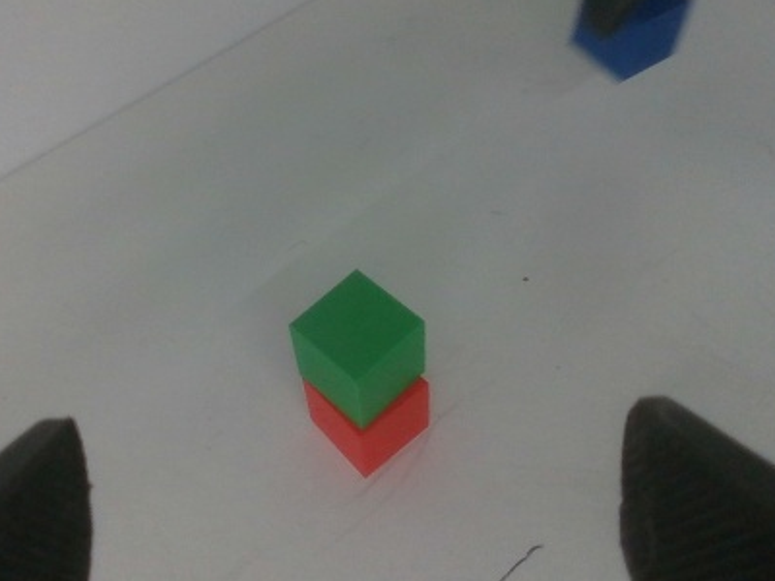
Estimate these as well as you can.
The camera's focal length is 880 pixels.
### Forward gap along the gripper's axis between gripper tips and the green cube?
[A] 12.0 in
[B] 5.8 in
A

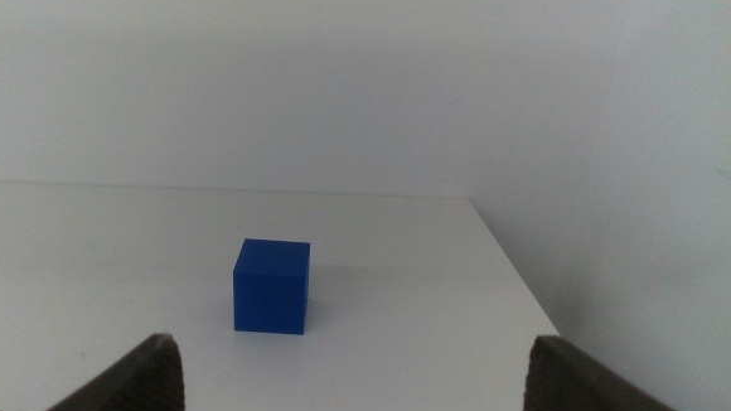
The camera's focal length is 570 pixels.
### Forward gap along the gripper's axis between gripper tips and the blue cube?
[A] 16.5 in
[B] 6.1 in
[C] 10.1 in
C

